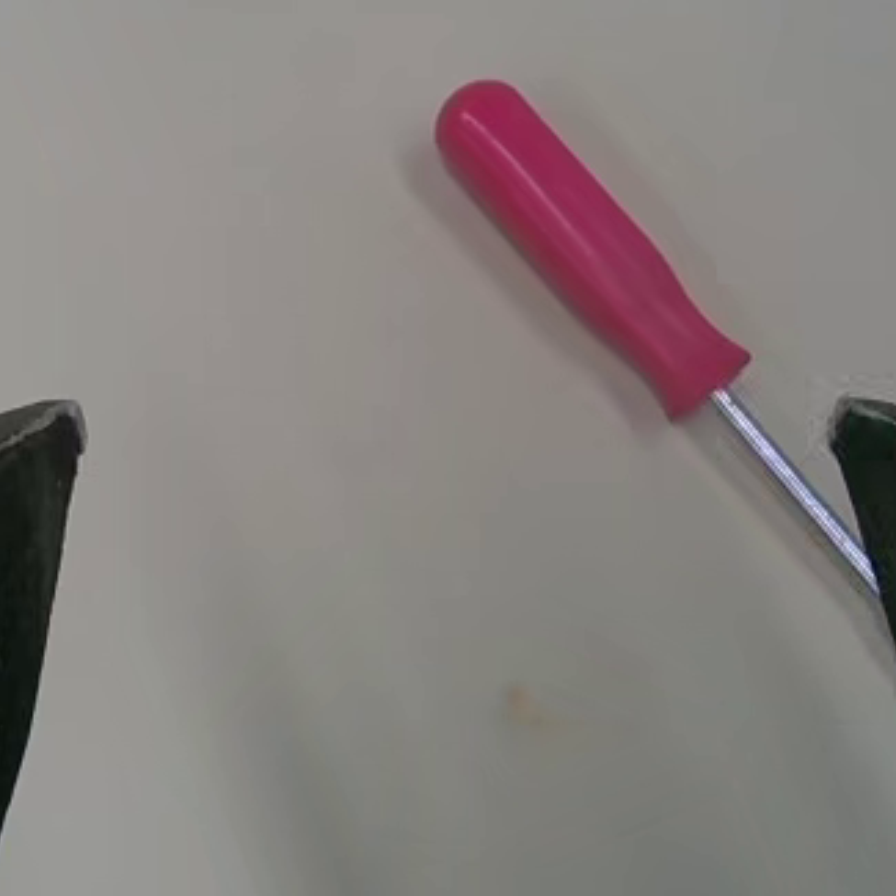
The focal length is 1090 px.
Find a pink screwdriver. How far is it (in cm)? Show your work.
Pixel: (508, 155)
Endpoints: (637, 368), (699, 313)
Apparent size = √((699 - 637)² + (368 - 313)²) = 83 px
Actual size ≈ 1.7 cm
Depth = focal length × actual size / apparent size = 1090 × 1.7 / 83 = 22.3 cm
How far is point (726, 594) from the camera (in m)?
0.21
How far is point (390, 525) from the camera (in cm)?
22.3
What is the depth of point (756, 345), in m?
0.24
